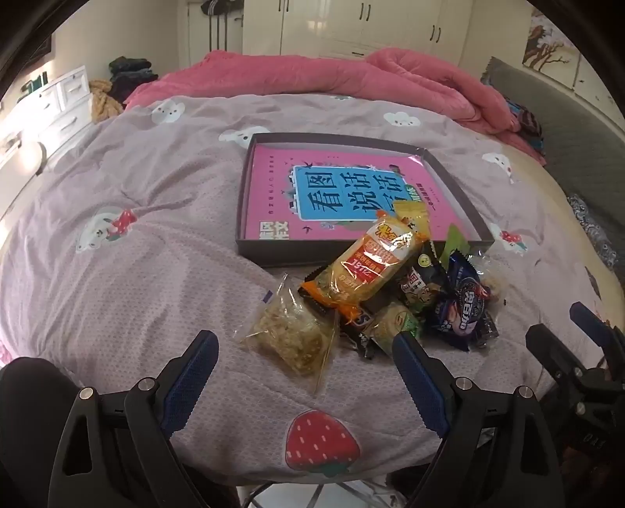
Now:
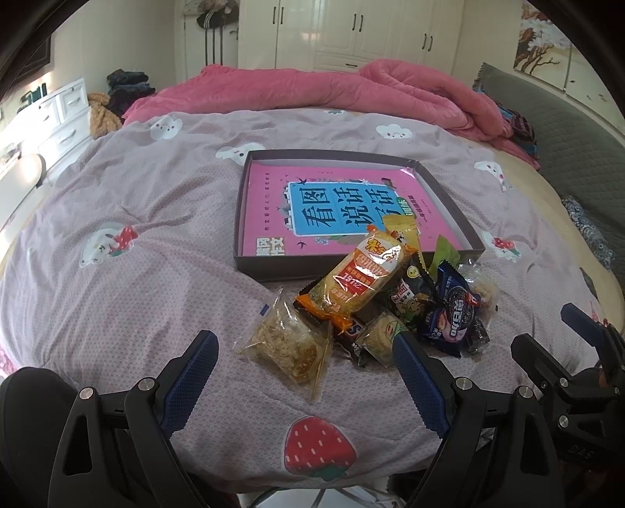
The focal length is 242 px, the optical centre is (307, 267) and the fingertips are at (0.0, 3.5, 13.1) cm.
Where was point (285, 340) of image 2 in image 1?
[289, 330]
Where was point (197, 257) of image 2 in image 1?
[197, 241]
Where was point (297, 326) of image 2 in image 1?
[302, 315]
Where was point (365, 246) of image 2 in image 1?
[375, 232]
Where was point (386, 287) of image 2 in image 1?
[396, 276]
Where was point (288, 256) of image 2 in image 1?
[293, 241]
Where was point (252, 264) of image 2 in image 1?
[254, 248]
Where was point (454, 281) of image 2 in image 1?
[465, 271]
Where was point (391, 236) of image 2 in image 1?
[402, 222]
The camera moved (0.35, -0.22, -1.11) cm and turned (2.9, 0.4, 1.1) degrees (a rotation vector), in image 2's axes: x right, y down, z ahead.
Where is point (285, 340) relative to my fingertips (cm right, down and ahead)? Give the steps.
Match in image 1: (289, 330)
Lens distortion: small
Without the rotation = (289, 330) rotated by (-2.9, -0.4, -1.1) degrees = (288, 344)
Parallax in y = 344 - 340 = 4 px, too small to triangulate
Depth by eye: about 17.2 cm
Right of the camera: about -1.6 cm
Down from the camera: about 5.4 cm
From the fingertips = (right, down, depth) - fingertips = (-1.6, 5.4, 17.2) - (0.0, 3.5, 13.1) = (-1.6, 1.9, 4.1) cm
Would closing now pinch that exact spot? no
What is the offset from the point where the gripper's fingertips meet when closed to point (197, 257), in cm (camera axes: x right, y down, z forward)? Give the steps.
Match in image 1: (197, 241)
Lens distortion: small
Without the rotation = (197, 241) rotated by (-2.9, -0.4, -1.1) degrees = (195, 255)
Parallax in x = 195 - 197 = -2 px, too small to triangulate
Depth by eye: about 21.8 cm
Right of the camera: about -10.7 cm
Down from the camera: about -1.0 cm
From the fingertips = (right, down, depth) - fingertips = (-10.7, -1.0, 21.8) - (0.0, 3.5, 13.1) = (-10.7, -4.5, 8.7) cm
Would closing now pinch that exact spot? no
